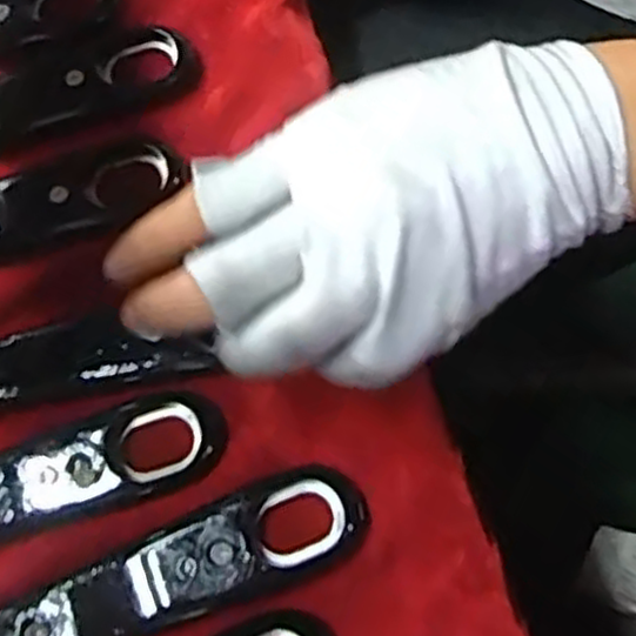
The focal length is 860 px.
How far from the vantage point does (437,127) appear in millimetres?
230

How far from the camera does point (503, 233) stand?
0.23 m

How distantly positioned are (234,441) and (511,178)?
0.12 m

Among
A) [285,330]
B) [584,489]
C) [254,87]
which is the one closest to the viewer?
[285,330]

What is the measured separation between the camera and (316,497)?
27.5 cm

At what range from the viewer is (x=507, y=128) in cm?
23.3

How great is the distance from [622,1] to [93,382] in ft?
0.87

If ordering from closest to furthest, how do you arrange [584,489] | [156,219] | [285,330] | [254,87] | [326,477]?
1. [285,330]
2. [156,219]
3. [326,477]
4. [254,87]
5. [584,489]

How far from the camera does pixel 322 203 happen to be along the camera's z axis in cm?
22.1

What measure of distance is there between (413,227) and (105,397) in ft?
0.41

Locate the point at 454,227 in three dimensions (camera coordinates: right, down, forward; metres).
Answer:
(0.035, -0.024, 0.223)

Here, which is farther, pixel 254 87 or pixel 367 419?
pixel 254 87

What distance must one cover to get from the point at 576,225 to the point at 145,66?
17.2 cm

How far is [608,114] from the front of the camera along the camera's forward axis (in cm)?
23.9

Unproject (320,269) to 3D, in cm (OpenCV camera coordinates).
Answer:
(0.1, -1.2, 21.8)

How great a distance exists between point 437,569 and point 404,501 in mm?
22

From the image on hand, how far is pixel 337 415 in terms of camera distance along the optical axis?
11.15 inches

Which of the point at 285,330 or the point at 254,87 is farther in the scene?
the point at 254,87

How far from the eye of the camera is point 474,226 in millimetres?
227

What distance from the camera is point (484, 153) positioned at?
0.23m

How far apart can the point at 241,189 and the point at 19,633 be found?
0.486ft

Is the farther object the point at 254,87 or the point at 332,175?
the point at 254,87

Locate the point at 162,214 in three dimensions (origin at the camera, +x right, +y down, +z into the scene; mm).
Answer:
(-46, -30, 248)
